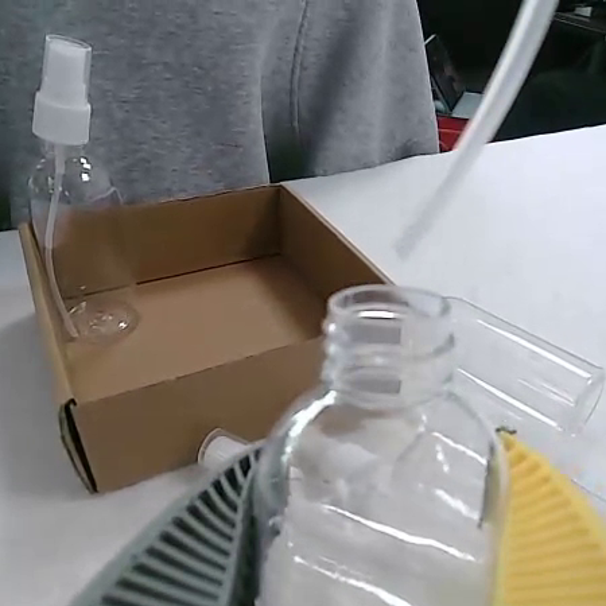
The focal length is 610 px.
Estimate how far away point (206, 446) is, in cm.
29.3
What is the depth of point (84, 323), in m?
0.37
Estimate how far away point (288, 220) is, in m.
0.44
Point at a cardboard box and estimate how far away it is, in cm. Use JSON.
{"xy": [237, 270], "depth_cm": 44.9}
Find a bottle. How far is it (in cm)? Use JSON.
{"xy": [69, 187], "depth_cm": 32.3}
